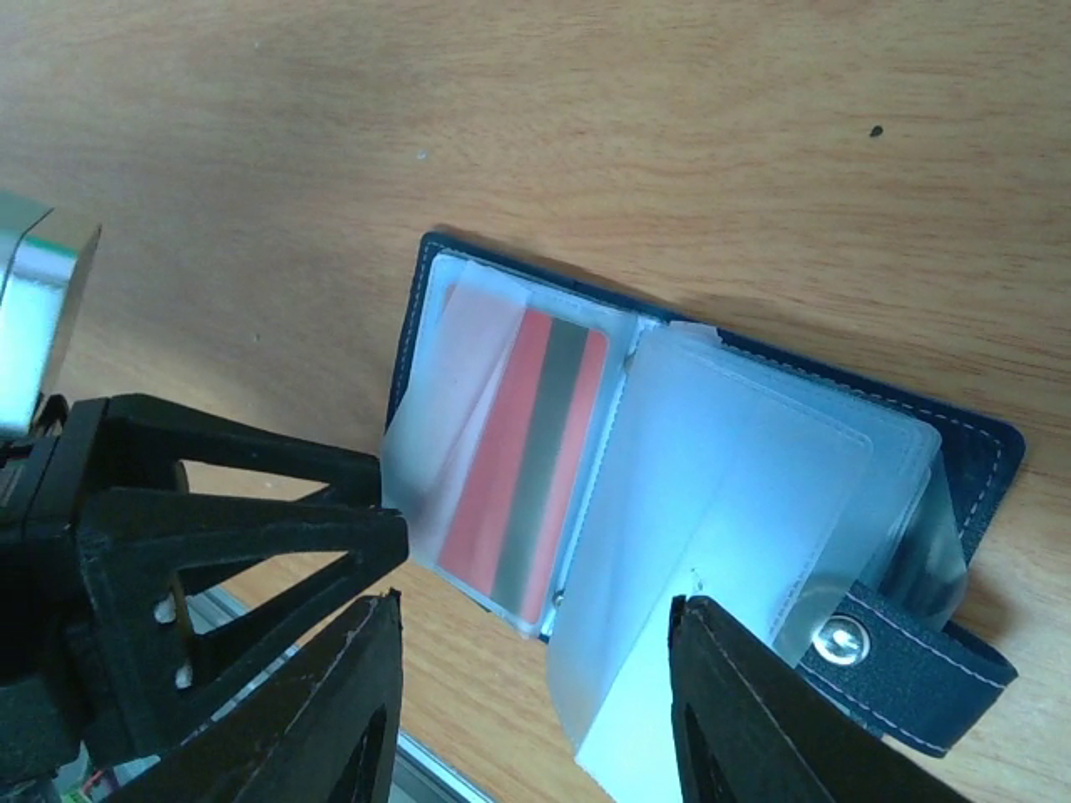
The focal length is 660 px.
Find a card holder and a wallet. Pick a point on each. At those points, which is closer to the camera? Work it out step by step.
Card holder: pixel (912, 661), depth: about 11.8 cm
Wallet: pixel (599, 455), depth: about 16.6 cm
Compare the depths: 11.8 < 16.6
Closer to the camera: card holder
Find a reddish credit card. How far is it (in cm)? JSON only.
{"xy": [504, 539], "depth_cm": 18.6}
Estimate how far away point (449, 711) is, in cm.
22.5
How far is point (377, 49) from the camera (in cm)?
20.7
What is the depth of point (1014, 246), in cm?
11.8
